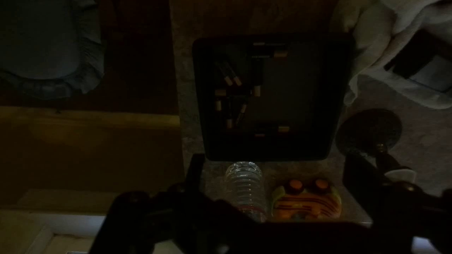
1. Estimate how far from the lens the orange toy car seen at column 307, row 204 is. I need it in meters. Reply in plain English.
The orange toy car seen at column 307, row 204 is at a depth of 0.42 m.
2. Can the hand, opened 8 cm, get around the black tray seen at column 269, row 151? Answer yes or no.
No
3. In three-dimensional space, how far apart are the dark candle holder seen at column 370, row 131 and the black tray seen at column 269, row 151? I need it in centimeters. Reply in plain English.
Between the dark candle holder seen at column 370, row 131 and the black tray seen at column 269, row 151, the distance is 15 cm.
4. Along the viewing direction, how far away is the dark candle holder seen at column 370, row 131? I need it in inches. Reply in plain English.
The dark candle holder seen at column 370, row 131 lies at roughly 15 in from the camera.
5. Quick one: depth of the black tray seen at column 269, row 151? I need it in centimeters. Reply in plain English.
The black tray seen at column 269, row 151 is at a depth of 37 cm.
